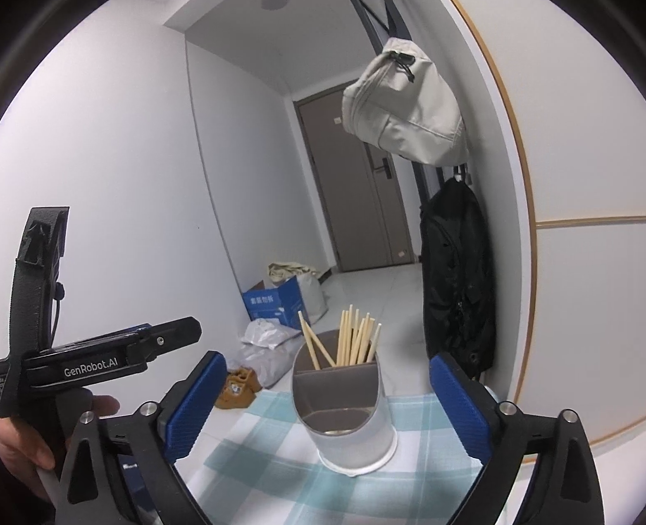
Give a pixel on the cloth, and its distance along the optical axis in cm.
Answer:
(256,453), 31.6 cm

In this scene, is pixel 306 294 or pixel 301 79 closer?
pixel 306 294

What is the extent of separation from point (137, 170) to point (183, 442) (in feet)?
4.422

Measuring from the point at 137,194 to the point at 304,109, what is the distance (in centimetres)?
210.5

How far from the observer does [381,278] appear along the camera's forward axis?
2317 mm

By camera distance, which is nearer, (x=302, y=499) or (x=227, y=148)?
(x=302, y=499)

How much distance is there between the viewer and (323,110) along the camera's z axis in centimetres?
236.9

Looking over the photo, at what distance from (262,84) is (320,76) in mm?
631

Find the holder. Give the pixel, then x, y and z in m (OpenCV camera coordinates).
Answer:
[347, 411], at (0.027, 0.166, 0.249)

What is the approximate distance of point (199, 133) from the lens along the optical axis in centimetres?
134.8

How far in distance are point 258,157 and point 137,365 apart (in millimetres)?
2076

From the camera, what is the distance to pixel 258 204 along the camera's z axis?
1848 millimetres

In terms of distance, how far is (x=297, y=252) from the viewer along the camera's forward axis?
2.273 metres

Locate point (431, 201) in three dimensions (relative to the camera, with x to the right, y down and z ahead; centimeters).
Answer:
(23.6, -13.7, 51.3)

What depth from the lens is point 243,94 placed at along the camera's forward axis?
1780 mm

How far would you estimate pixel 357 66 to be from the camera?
206.9 centimetres

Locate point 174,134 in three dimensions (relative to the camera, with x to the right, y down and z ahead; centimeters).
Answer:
(-85.8, -75.4, 116.3)

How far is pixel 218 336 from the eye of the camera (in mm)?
1303

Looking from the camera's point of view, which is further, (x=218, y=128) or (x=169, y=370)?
(x=218, y=128)
